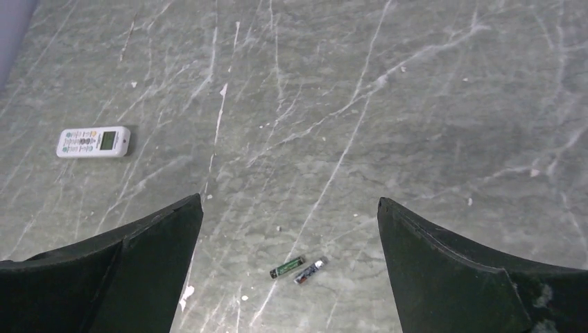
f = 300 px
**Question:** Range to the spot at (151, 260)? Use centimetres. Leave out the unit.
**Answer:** 10.1

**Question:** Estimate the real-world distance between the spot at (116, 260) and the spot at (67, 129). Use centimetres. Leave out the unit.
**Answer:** 57.9

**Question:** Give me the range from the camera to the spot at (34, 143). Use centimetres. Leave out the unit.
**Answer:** 53.8

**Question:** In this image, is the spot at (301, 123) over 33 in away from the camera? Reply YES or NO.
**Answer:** NO

